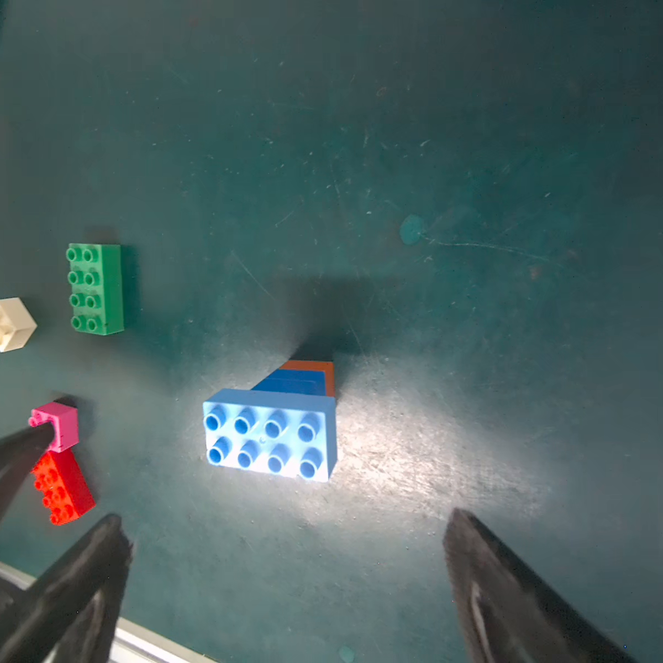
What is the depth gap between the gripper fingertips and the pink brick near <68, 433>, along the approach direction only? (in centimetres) 19 cm more.
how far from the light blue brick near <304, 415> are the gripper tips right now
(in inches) The fingertips are 3 in from the light blue brick near <304, 415>.
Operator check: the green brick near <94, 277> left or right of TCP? Confirmed: left.
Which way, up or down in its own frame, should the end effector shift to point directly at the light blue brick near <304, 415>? In the tool frame, the vertical direction toward the light blue brick near <304, 415> is down.
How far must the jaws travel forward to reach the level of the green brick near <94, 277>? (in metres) Estimated 0.20 m.
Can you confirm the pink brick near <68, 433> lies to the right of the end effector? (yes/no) No.
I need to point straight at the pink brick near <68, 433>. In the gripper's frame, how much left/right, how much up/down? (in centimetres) In the gripper's own frame, pointing the fingers straight at the pink brick near <68, 433> calls for a shift of 19 cm left and 14 cm down.
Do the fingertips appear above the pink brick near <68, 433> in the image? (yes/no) No.
